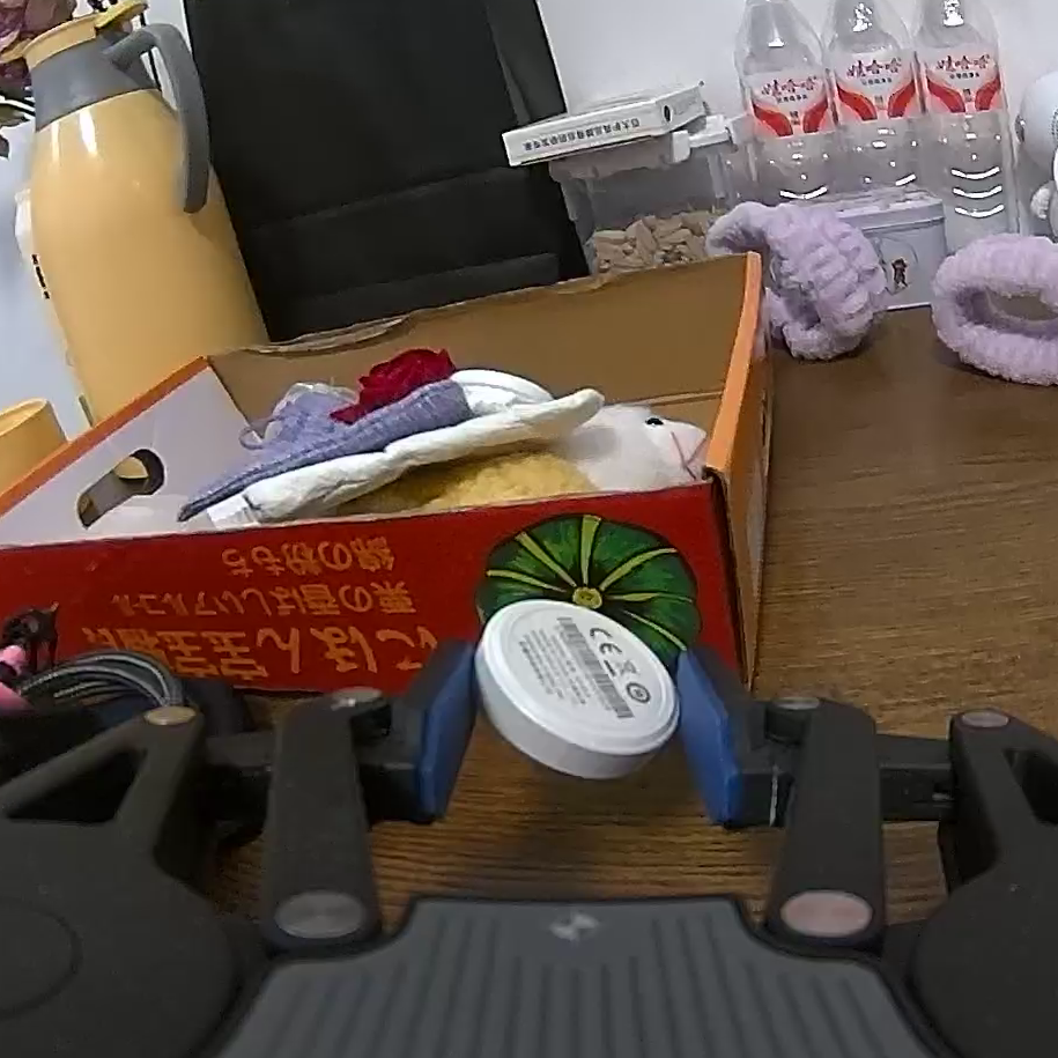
Question: How wide should I open the fingers to get around the white round puck seen at <572, 686>? Measure in centimeters.
Answer: 3.2 centimetres wide.

Question: Please identify which of the black paper bag seen at <367, 65> and the white round puck seen at <572, 686> is nearest the camera.
Answer: That's the white round puck.

Question: If I'm looking through this camera, how far away is the box seen at <328, 603>? Measure in centimeters.
Answer: Roughly 24.0 centimetres.

